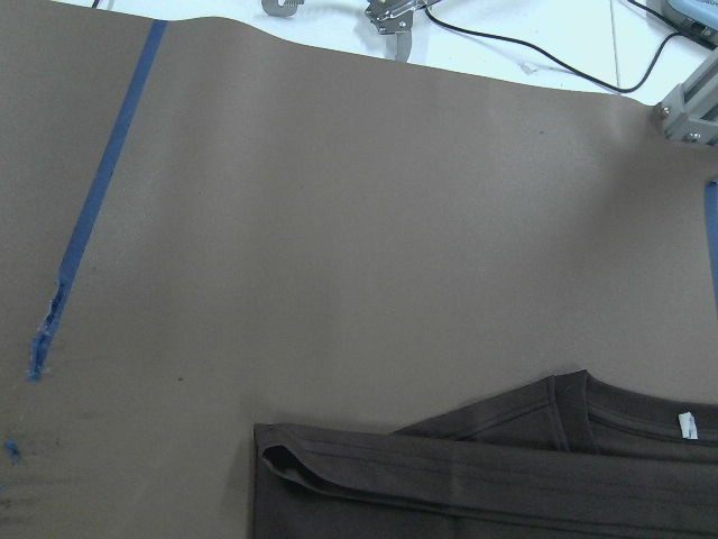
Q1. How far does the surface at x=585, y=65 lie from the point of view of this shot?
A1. Looks like 0.545 m.

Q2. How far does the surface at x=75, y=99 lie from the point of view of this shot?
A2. Looks like 0.339 m.

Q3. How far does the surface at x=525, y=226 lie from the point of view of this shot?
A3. Looks like 0.339 m.

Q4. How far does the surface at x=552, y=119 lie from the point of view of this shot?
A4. Looks like 0.374 m.

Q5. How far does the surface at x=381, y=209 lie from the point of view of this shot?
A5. Looks like 0.333 m.

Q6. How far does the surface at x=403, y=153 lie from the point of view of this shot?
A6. Looks like 0.351 m.

